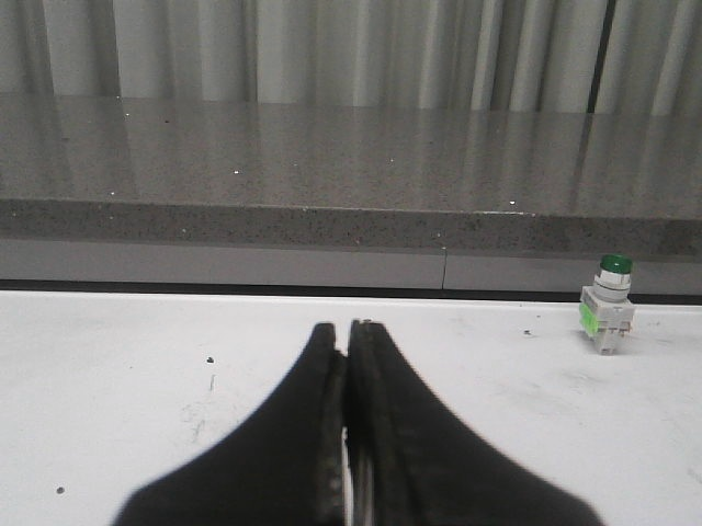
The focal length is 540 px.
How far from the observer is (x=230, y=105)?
3.410 feet

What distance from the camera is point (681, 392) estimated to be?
41.8cm

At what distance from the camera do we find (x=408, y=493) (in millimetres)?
65

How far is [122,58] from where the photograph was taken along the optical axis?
105.0 cm

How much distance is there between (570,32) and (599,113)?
0.170m

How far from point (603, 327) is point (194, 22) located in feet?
3.017

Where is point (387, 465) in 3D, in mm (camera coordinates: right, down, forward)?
(5, 31, 73)

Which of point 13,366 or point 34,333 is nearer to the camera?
point 13,366

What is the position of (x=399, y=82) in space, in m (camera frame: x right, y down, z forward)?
(0.099, -0.321, 1.109)

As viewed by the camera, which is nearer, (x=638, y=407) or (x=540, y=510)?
(x=540, y=510)

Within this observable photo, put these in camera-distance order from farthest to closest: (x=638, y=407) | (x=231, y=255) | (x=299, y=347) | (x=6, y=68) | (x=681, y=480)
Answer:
1. (x=6, y=68)
2. (x=231, y=255)
3. (x=299, y=347)
4. (x=638, y=407)
5. (x=681, y=480)

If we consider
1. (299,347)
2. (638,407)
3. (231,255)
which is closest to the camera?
(638,407)

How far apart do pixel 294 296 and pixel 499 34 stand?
2.495 feet

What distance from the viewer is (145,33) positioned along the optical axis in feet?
3.405

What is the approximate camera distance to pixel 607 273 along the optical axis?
0.445 metres

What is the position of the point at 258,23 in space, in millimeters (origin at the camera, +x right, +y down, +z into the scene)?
(-181, -416, 1044)

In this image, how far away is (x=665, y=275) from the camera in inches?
21.26

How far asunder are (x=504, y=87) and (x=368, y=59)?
0.286m

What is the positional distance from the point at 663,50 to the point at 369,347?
1199mm

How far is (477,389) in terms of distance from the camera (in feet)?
1.367

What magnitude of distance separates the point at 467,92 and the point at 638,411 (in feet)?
2.707

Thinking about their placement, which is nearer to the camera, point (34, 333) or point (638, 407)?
point (638, 407)

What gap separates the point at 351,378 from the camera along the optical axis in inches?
4.28
